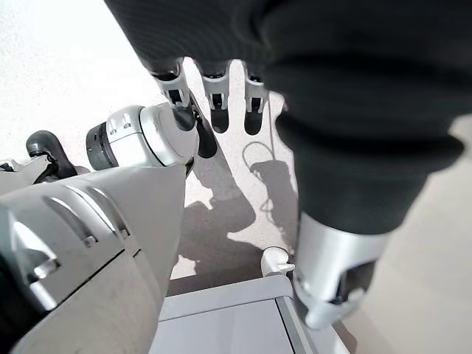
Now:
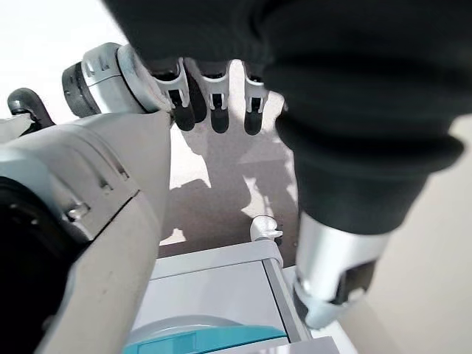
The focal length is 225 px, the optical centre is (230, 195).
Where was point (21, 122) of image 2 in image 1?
[38, 165]
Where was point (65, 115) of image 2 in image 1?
[81, 155]
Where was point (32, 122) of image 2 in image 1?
[49, 163]
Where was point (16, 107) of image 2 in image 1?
[34, 149]
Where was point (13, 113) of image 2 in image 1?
[31, 156]
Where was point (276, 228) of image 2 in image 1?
[287, 261]
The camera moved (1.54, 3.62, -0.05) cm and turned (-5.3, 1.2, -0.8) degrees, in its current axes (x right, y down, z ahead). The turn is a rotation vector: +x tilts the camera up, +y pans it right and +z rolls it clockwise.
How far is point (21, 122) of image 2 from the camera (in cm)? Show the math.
Match in image 1: (38, 165)
Lens distortion: too large to triangulate
Depth ≈ 49.8 cm
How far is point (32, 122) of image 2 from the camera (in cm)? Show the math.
Match in image 1: (49, 163)
Lens distortion: too large to triangulate
Depth ≈ 53.8 cm
